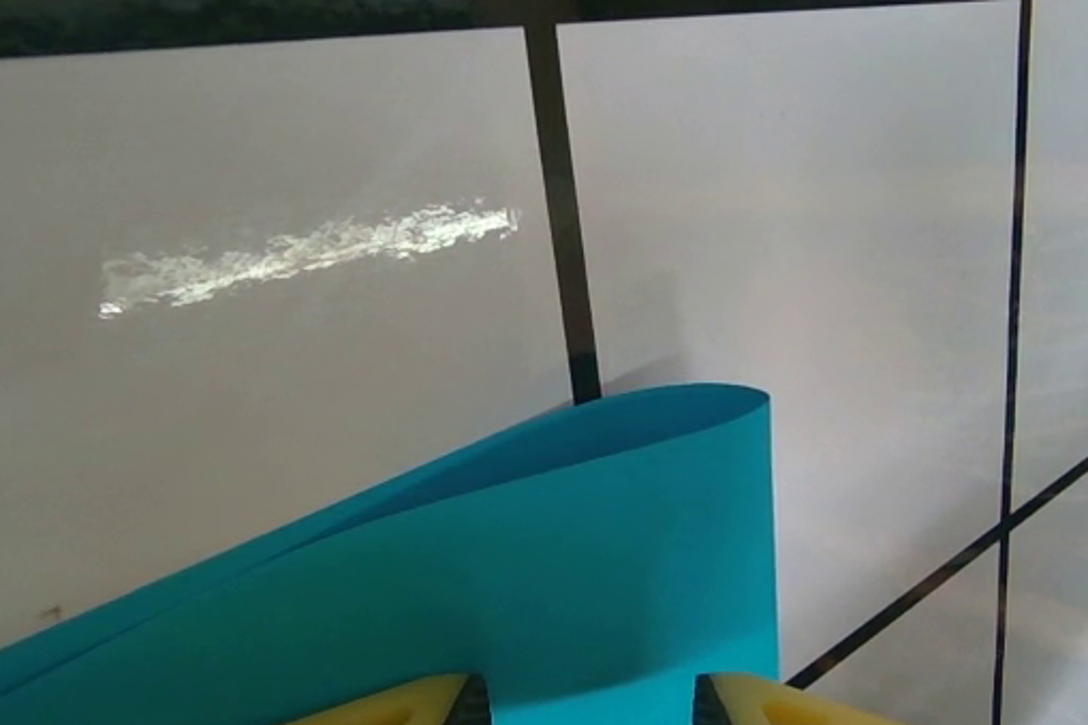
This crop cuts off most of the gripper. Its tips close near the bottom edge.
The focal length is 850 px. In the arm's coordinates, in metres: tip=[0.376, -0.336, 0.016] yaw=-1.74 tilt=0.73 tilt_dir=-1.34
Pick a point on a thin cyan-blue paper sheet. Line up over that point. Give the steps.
Thin cyan-blue paper sheet: at (582, 559)
Going straight down, the gripper lands at: (565, 695)
Error right in the image ≈ 0.002 m
Error up in the image ≈ 0.017 m
Image right, in the arm's axes = (cos(yaw), sin(yaw)) = (cos(-1.74), sin(-1.74)) = (-0.168, -0.986)
Image up, in the arm's axes = (-sin(yaw), cos(yaw)) = (0.986, -0.168)
Move = error right × image right + error up × image up = 0.002 × (-0.168, -0.986) + 0.017 × (0.986, -0.168) = (0.016, -0.005) m
New position = tip + move = (0.376, -0.336) + (0.016, -0.005) = (0.392, -0.341) m
Length of the move = √(0.016² + (-0.005)²) = 0.017 m
Already lined up (within 0.02 m)? 0.017 < 0.02, so yes
